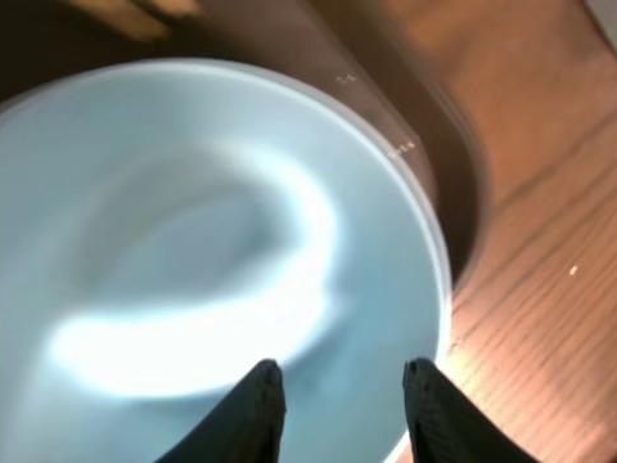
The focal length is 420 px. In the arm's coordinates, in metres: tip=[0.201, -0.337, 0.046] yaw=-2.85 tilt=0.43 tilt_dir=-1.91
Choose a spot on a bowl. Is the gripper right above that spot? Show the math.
Bowl: pixel (184, 230)
Going straight down, the gripper lands at: (303, 322)
Error right in the image ≈ -0.036 m
Error up in the image ≈ 0.031 m
Image right, in the arm's axes = (cos(yaw), sin(yaw)) = (cos(-2.85), sin(-2.85)) = (-0.958, -0.287)
Image up, in the arm's axes = (-sin(yaw), cos(yaw)) = (0.287, -0.958)
Move = error right · image right + error up · image up = -0.036 · (-0.958, -0.287) + 0.031 · (0.287, -0.958) = (0.043, -0.019) m
Goal = tip + move = (0.201, -0.337) + (0.043, -0.019) = (0.244, -0.356) m
Distance to move = √(0.043² + (-0.019)²) = 0.047 m
Lined up (within 0.02 m)? 0.047 ≥ 0.02, so no
